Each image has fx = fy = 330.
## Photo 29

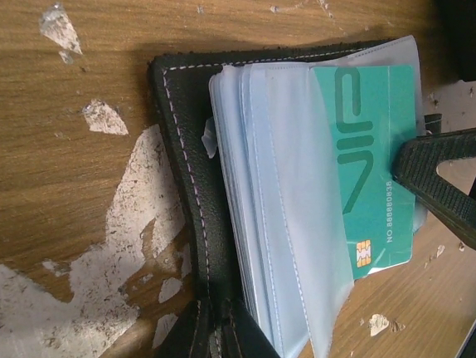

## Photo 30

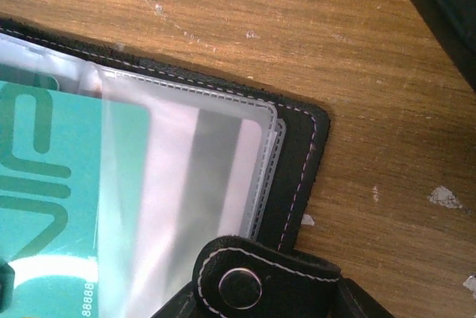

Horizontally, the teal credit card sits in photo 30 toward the left.
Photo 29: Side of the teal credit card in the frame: right.
